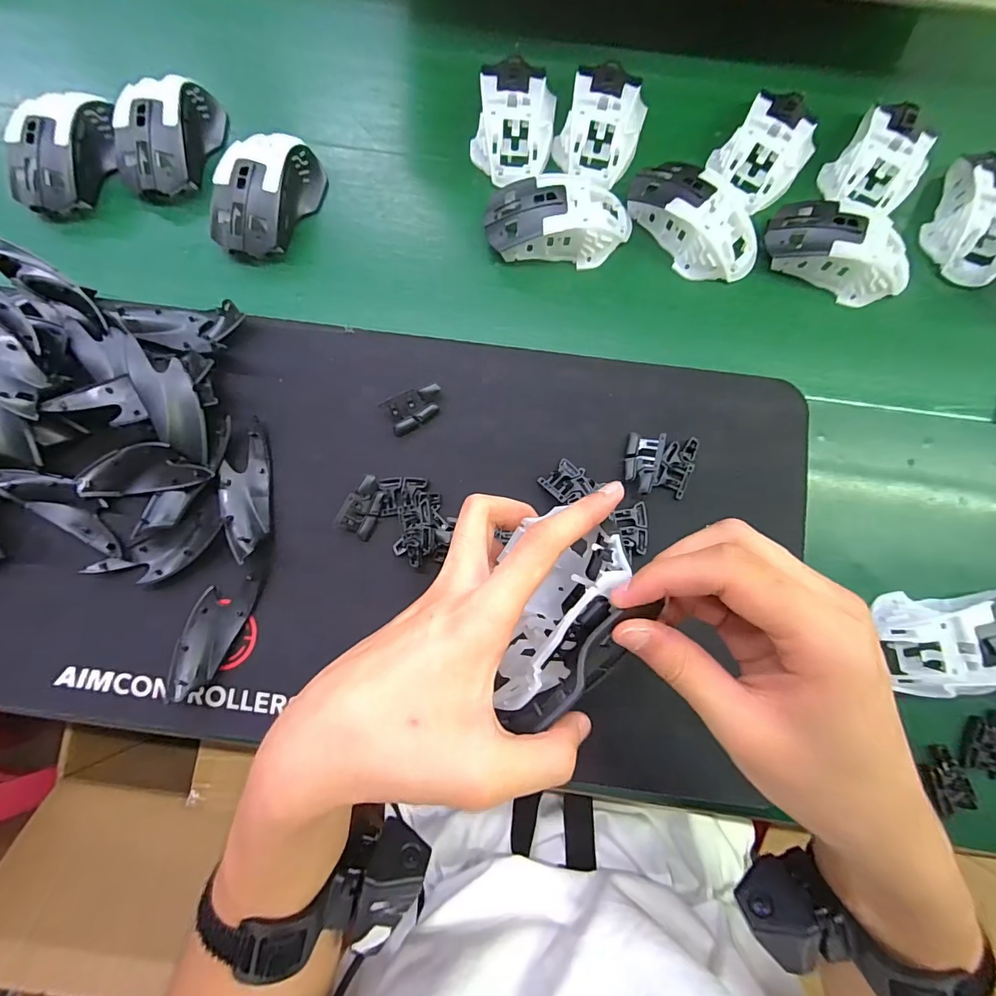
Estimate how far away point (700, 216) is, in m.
0.34
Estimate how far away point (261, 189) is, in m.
0.34
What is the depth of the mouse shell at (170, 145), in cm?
37.2
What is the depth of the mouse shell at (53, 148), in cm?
37.0
